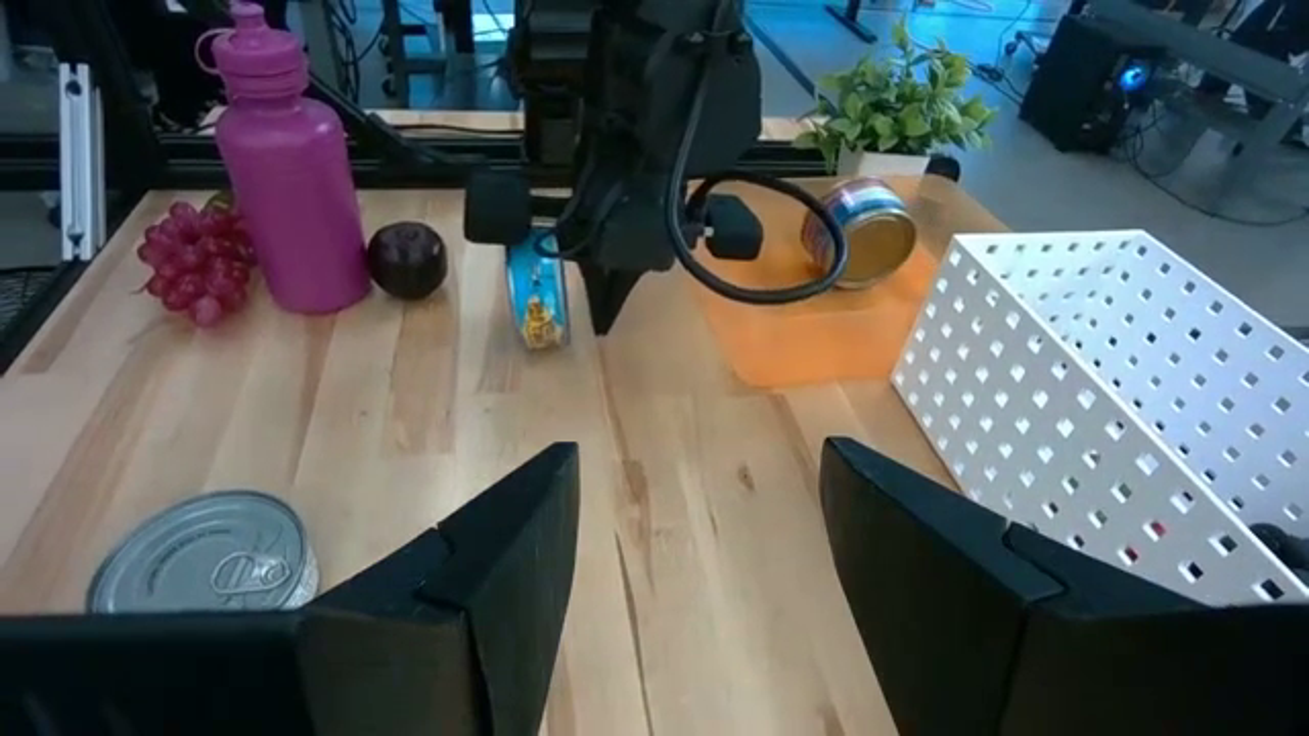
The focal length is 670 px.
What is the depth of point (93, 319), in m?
0.45
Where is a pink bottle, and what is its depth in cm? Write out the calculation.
Position in the image: (279, 133)
Edge pixels: (230, 175), (344, 137)
Span in pixels = √((344 − 230)² + (175 − 137)²) = 120 px
Actual span ≈ 7.2 cm
Distance = focal length × actual span ÷ span in pixels = 670 × 7.2 ÷ 120 = 40.2 cm
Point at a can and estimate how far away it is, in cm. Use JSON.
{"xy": [215, 555], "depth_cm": 30.3}
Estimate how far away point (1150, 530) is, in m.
0.28
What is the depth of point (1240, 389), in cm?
37.0
